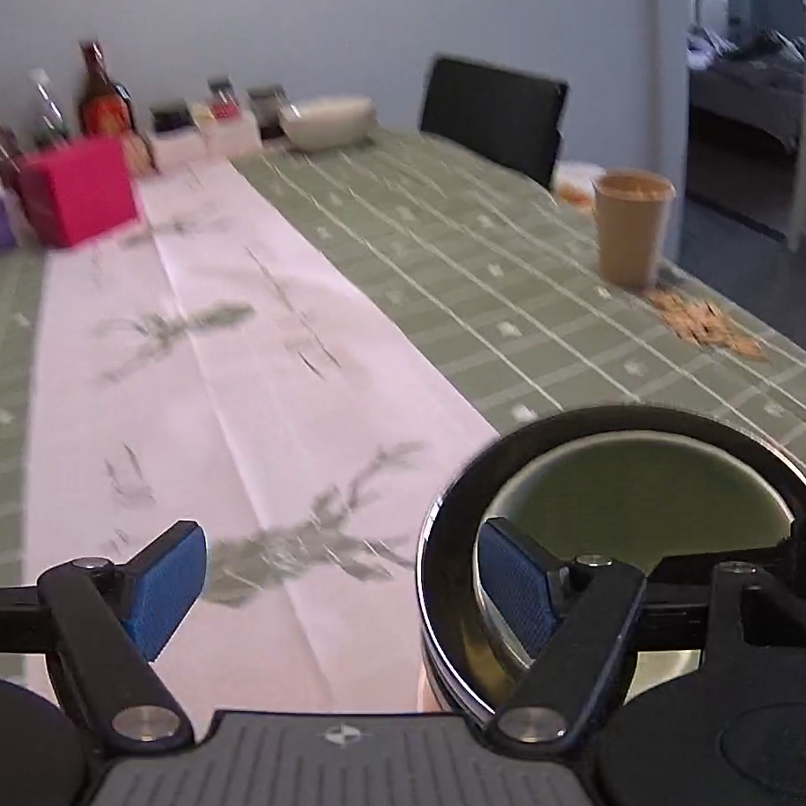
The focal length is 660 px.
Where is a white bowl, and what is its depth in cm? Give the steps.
Position in the image: (329, 121)
Opposite edges: (283, 131), (375, 115)
Apparent span = sqrt((375 - 283)^2 + (131 - 115)^2) = 93 px
True span: about 14.4 cm
Distance from the camera = focal length * true span / apparent span = 660 * 14.4 / 93 = 102.2 cm
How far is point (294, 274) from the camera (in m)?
0.621
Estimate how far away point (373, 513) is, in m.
0.351
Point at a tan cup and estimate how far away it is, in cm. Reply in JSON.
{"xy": [635, 218], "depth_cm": 49.3}
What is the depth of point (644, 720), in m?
0.056
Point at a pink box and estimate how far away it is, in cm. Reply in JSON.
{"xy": [78, 187], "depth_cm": 76.5}
